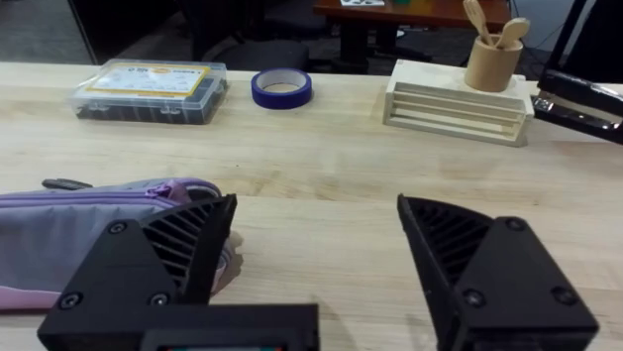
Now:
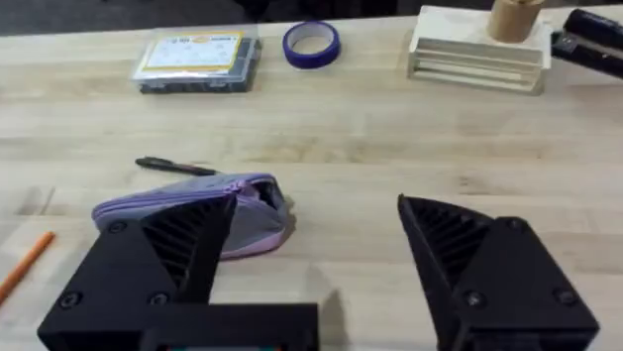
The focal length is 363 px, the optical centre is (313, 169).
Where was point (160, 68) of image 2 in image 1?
[107, 91]
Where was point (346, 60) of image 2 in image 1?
[317, 106]
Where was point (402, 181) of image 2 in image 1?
[379, 222]
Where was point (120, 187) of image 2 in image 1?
hidden
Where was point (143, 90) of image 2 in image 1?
[80, 114]
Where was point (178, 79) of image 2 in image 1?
[125, 102]
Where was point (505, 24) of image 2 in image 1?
[484, 71]
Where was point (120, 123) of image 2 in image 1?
[40, 144]
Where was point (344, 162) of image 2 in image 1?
[310, 198]
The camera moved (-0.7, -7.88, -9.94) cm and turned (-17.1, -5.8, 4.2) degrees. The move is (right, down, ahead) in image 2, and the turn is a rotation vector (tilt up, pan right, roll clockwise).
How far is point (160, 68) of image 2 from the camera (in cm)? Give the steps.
Match in image 1: (107, 91)
Lens distortion: small
Without the rotation = (107, 91) rotated by (17.1, 5.8, -4.2) degrees = (125, -10)
Shift in y = -10 - 68 = -78 px
Pixels from centre = -10 - 169 = -179 px
Depth = (focal length * move down - pixels from centre * move ahead) / shift = (363 * (-7.88) - (-179) * (-9.94)) / (-78) = (-2860.44 - 1779.26) / (-78) = -4639.7 / (-78) = 59.5 cm
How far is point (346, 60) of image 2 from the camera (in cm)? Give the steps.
Match in image 1: (317, 106)
Lens distortion: small
Without the rotation = (317, 106) rotated by (17.1, 5.8, -4.2) degrees = (347, -18)
Shift in y = -18 - 60 = -78 px
Pixels from centre = -18 - 169 = -187 px
Depth = (focal length * move down - pixels from centre * move ahead) / shift = (363 * (-7.88) - (-187) * (-9.94)) / (-78) = (-2860.44 - 1858.78) / (-78) = -4719.22 / (-78) = 60.5 cm
